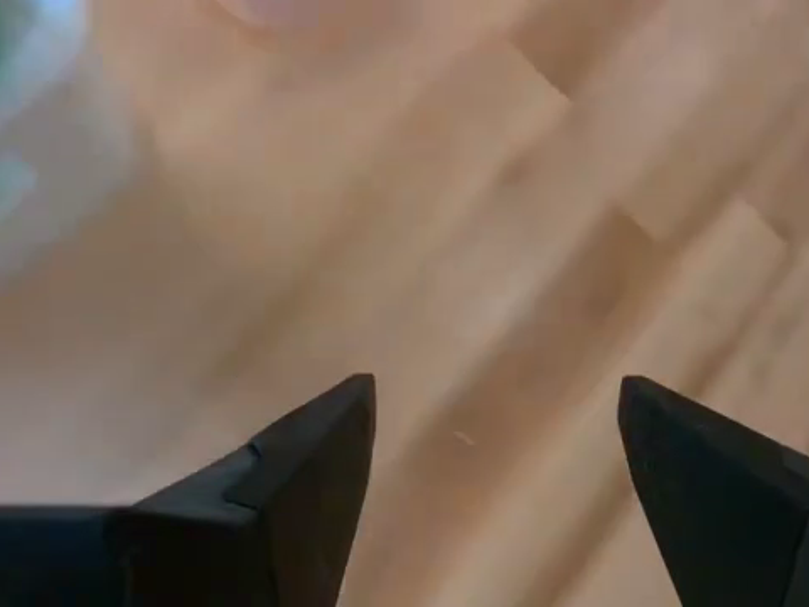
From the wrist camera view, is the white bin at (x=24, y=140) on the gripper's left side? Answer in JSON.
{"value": true}
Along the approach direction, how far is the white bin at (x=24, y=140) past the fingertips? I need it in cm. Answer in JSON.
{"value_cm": 8.9}
